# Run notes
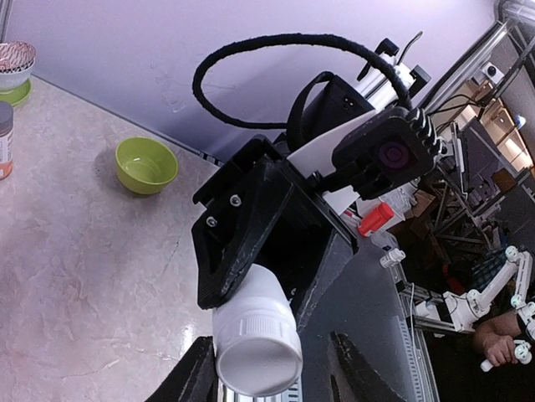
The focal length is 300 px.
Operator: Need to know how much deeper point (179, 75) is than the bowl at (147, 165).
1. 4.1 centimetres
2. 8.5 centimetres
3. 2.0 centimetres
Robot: 2
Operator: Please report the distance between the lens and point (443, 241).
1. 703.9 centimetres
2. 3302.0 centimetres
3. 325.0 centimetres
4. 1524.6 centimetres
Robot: 3
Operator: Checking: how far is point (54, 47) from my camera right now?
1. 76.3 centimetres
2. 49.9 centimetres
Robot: 2
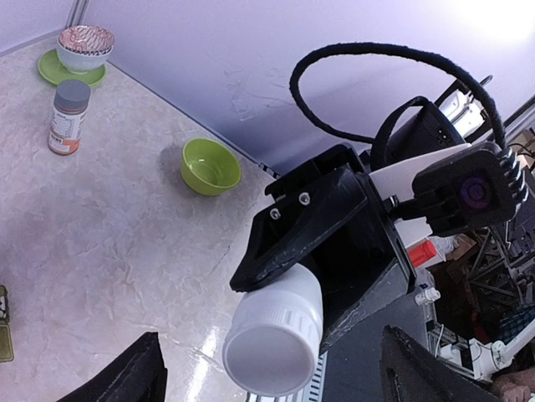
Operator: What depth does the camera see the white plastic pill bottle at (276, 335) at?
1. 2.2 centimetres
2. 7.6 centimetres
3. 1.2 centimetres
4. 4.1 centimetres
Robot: 2
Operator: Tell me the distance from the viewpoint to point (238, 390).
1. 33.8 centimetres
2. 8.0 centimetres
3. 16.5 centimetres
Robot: 1
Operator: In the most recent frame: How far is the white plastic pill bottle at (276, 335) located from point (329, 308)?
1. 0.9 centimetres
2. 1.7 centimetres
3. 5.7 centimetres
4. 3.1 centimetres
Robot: 3
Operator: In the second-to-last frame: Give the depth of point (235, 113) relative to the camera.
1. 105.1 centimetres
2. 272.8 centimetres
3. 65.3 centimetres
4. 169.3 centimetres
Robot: 3
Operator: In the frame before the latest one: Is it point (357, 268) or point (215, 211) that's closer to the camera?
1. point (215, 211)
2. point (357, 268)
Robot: 1
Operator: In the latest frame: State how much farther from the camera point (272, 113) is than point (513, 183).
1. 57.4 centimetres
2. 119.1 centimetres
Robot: 1
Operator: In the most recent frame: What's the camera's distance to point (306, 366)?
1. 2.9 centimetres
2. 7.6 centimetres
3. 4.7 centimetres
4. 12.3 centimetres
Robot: 2
